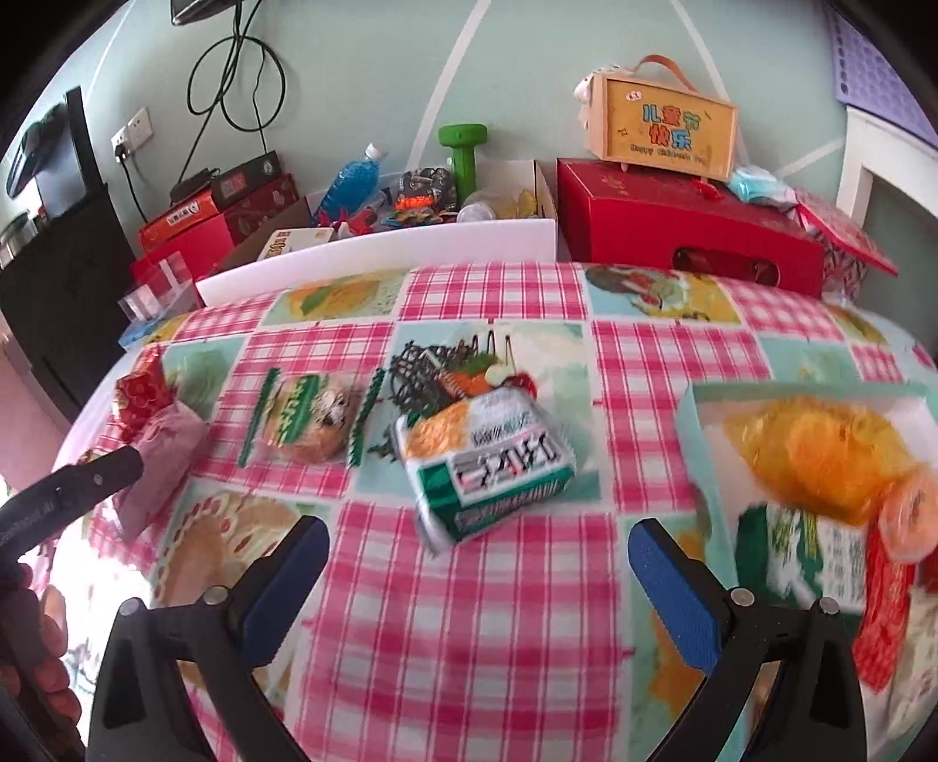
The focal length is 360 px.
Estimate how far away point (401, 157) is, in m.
0.470
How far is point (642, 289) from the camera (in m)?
0.228
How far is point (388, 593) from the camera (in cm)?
13.2
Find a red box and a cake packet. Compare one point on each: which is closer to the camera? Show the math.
Red box: pixel (643, 218), depth ~ 28.8 cm
Cake packet: pixel (490, 456), depth ~ 14.0 cm
Comparison: 14.0 < 28.8
Answer: cake packet
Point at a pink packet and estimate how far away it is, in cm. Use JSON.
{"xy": [167, 443], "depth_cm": 15.8}
